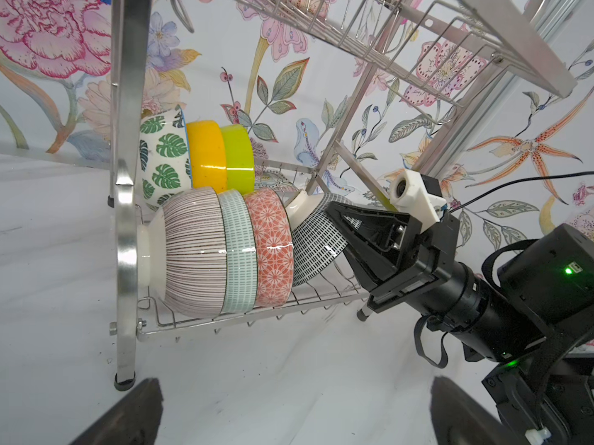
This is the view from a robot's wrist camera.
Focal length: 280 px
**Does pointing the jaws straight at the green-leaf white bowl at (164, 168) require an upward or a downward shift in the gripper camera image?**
up

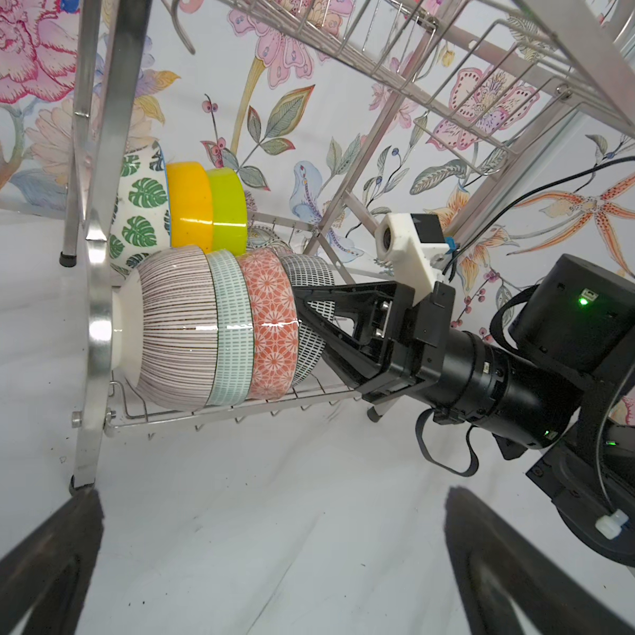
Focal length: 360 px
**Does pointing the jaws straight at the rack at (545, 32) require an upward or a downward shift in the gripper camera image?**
up

